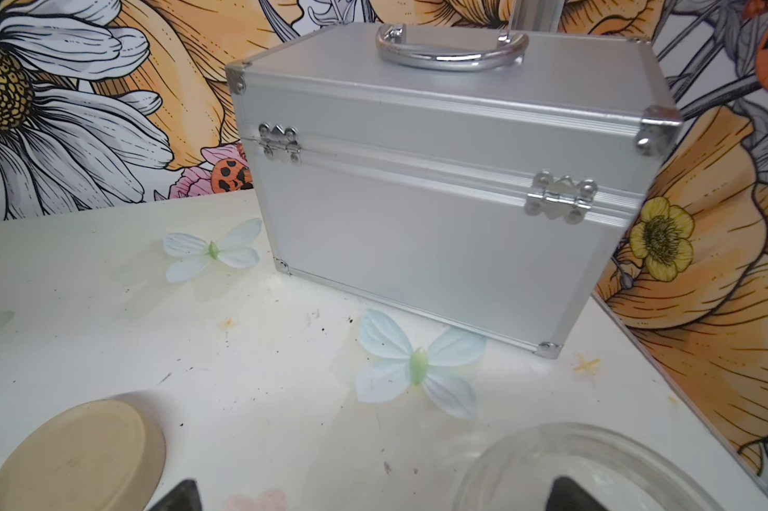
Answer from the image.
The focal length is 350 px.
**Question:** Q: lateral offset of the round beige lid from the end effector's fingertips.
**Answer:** 17.2 centimeters to the left

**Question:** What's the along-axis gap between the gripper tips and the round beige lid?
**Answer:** 6.6 centimeters

